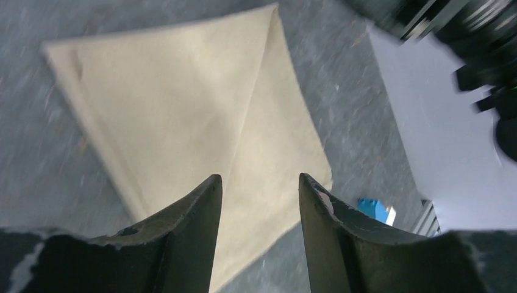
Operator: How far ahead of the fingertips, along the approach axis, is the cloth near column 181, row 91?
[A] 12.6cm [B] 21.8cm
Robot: A
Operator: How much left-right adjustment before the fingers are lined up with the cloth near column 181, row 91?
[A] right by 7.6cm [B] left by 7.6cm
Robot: B
